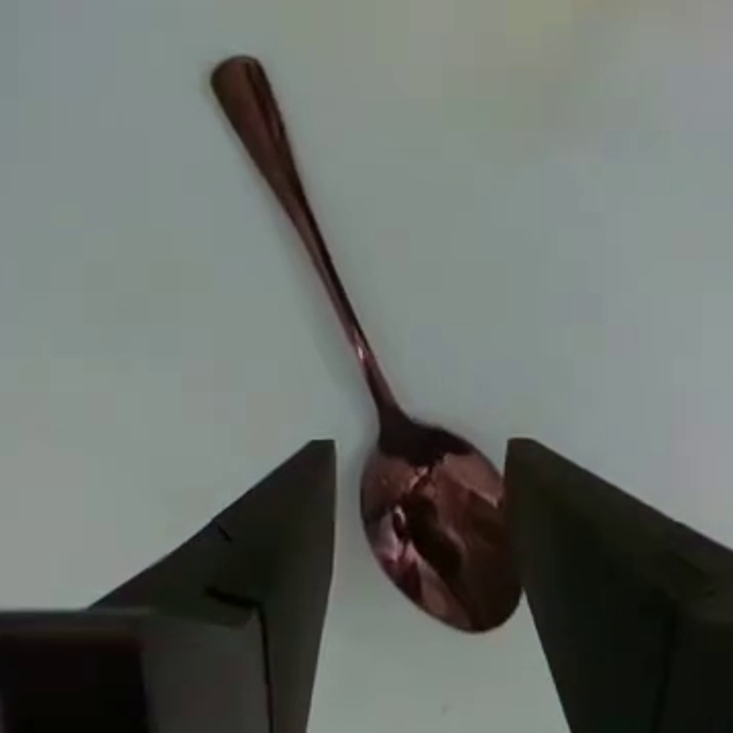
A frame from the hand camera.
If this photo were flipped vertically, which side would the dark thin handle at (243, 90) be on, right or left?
left
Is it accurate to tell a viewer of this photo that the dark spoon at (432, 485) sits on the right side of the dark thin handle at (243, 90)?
yes
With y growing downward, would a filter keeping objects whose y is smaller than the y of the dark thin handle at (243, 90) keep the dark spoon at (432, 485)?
no
